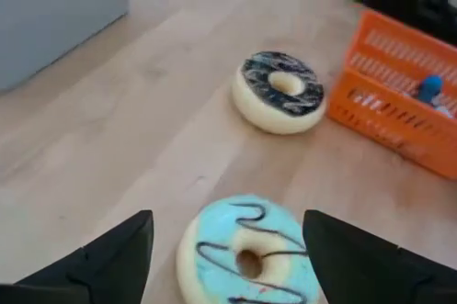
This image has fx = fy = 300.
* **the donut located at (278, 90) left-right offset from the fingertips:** right: 2.1 inches
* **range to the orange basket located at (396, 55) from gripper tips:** 11.5 inches
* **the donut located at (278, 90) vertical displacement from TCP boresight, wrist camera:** up: 1.3 inches
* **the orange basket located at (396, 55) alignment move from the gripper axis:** right: 7.3 inches, up: 2.4 inches
